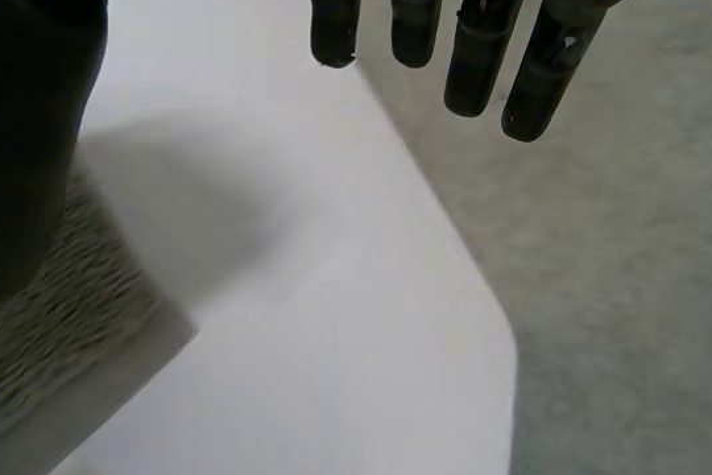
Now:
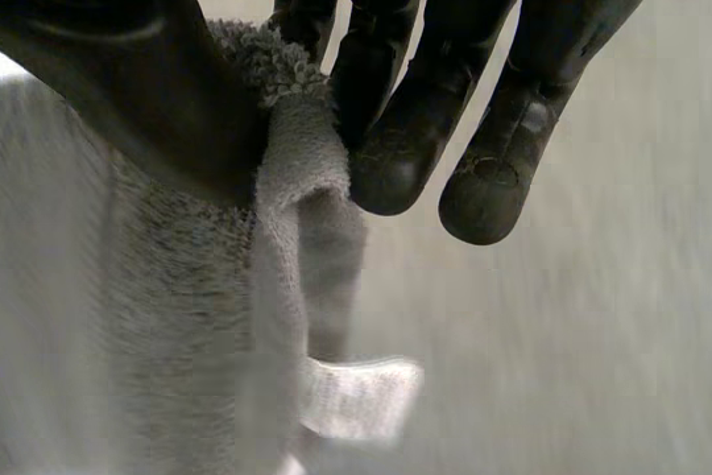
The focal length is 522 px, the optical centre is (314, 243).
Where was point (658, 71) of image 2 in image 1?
out of view
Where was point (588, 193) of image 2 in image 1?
out of view
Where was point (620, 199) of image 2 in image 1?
out of view
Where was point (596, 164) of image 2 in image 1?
out of view
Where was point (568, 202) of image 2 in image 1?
out of view
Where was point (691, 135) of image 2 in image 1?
out of view
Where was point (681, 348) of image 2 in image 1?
out of view
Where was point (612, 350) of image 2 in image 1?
out of view
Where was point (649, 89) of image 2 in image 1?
out of view
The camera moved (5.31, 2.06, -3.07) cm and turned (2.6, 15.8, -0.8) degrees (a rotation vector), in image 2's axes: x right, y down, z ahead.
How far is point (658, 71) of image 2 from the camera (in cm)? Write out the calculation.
Match in image 1: out of view, so can't triangulate
Depth ≈ 49.5 cm
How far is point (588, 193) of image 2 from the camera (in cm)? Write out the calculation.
Match in image 1: out of view, so can't triangulate
Depth ≈ 54.4 cm
